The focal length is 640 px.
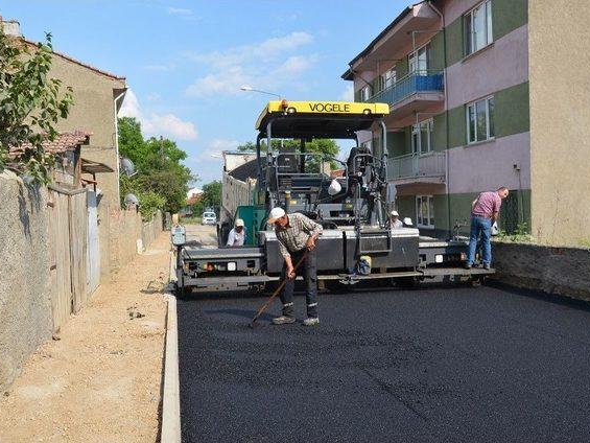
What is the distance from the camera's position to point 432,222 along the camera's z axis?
2312cm

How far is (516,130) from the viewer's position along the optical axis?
16786 millimetres

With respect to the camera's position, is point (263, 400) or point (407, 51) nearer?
point (263, 400)

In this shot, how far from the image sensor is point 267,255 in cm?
1021

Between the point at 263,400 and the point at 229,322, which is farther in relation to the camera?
the point at 229,322

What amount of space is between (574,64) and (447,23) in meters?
5.43

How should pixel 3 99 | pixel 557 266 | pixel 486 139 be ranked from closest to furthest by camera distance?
pixel 3 99 < pixel 557 266 < pixel 486 139

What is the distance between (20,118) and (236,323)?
12.2 feet

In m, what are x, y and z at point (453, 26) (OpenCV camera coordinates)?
(5.06, -6.21, 20.39)

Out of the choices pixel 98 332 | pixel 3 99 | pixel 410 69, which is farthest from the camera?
pixel 410 69

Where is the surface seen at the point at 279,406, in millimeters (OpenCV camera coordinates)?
(-125, 1472, 5057)

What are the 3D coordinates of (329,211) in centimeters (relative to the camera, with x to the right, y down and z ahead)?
(60, -17, 1103)

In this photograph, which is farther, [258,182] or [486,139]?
[486,139]

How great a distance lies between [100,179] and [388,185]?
1708 cm

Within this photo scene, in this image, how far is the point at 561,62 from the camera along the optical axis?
16315 millimetres

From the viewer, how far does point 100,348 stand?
287 inches

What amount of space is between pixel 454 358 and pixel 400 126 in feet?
68.5

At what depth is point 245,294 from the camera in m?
11.3

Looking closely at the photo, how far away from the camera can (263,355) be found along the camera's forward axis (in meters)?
6.74

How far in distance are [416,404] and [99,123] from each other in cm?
2312

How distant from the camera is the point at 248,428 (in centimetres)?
460

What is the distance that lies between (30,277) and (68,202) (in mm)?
2818

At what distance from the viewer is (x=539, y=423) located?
179 inches
